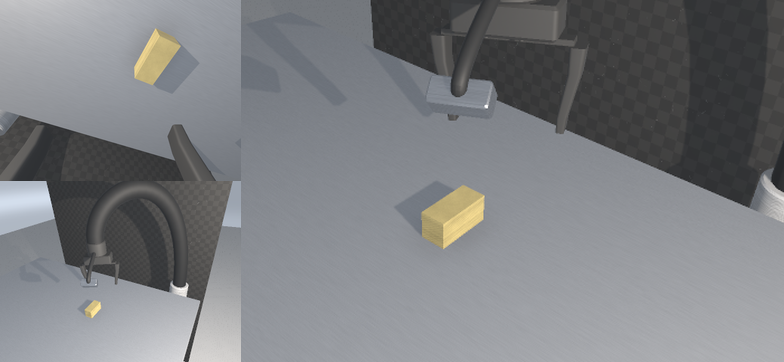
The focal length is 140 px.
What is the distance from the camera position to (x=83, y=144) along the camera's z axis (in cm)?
59.4

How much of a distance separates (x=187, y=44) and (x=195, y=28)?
0.024 metres

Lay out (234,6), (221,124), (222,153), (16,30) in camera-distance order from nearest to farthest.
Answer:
(234,6)
(16,30)
(221,124)
(222,153)

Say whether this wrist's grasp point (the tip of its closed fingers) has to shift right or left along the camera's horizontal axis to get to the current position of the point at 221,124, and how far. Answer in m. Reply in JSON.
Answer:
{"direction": "right", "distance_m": 0.252}

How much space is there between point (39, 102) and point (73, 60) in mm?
153

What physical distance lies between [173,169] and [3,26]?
82.5 cm

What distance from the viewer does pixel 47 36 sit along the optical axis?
0.219m

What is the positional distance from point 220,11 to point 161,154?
39.9cm

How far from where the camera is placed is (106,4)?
0.187m

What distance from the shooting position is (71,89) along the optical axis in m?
0.286

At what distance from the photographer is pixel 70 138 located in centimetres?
58.9

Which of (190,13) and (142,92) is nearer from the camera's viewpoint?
(190,13)

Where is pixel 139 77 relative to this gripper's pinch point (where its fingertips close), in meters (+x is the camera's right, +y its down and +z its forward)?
(0.039, -0.057, 0.095)

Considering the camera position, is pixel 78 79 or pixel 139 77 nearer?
pixel 139 77

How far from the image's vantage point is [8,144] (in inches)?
19.00

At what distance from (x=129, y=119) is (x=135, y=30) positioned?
207 millimetres

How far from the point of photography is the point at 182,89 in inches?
10.63

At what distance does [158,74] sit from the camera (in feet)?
0.689

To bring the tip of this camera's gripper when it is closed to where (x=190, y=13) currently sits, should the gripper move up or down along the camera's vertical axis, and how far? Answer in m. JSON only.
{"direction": "up", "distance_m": 0.141}

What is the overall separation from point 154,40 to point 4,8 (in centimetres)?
22.0

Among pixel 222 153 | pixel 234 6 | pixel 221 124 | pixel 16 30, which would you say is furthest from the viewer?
pixel 222 153

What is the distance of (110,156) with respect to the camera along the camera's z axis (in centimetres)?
60.8

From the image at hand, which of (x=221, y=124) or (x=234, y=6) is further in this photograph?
(x=221, y=124)

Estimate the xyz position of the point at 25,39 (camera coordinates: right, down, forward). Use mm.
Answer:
(-154, -83, 224)

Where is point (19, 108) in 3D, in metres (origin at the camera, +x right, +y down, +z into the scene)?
(-0.247, 0.045, 0.335)

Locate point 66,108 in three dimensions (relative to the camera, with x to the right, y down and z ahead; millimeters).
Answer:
(-129, 42, 325)

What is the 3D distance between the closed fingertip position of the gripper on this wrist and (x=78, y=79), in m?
0.175
